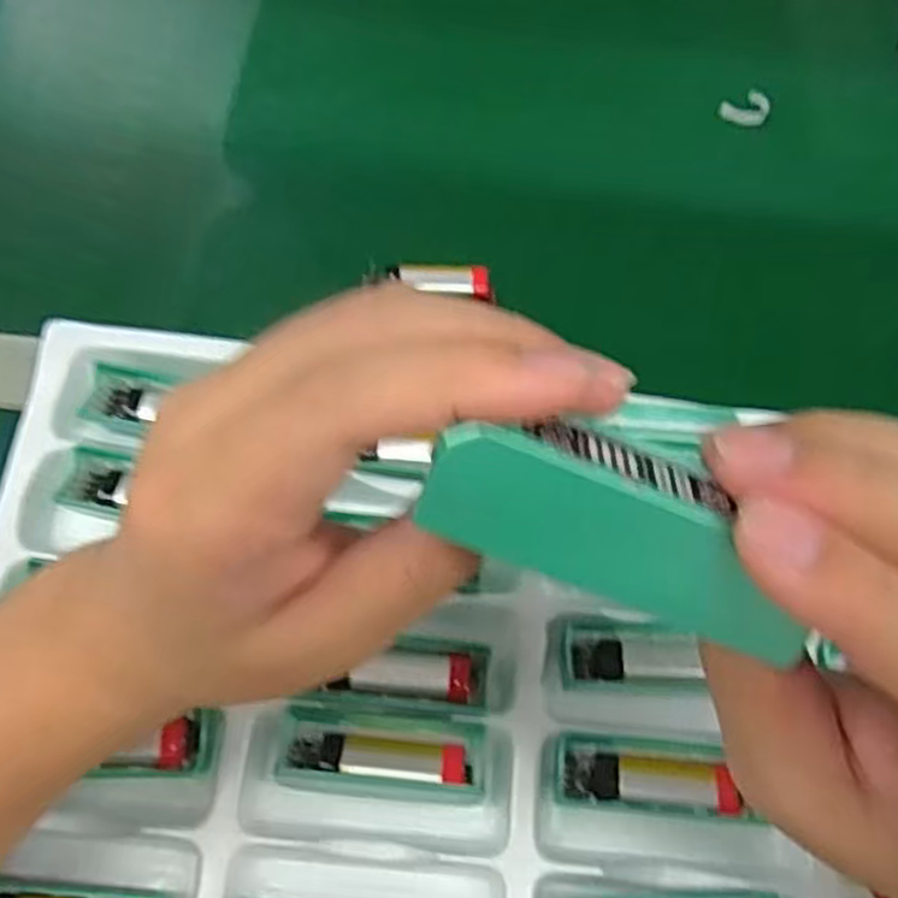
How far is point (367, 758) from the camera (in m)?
0.326
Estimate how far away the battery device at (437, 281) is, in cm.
45.9
